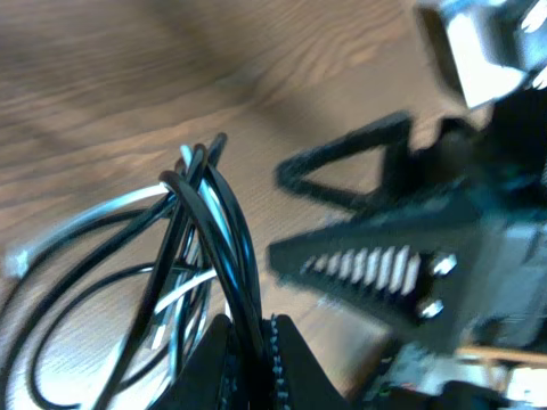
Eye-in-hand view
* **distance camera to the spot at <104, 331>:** 307 millimeters
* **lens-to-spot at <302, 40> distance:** 538 millimeters
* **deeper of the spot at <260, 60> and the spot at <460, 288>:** The spot at <260, 60>
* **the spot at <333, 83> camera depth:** 569 millimeters
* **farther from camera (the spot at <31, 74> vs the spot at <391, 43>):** The spot at <391, 43>
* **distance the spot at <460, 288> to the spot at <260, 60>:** 413 millimeters
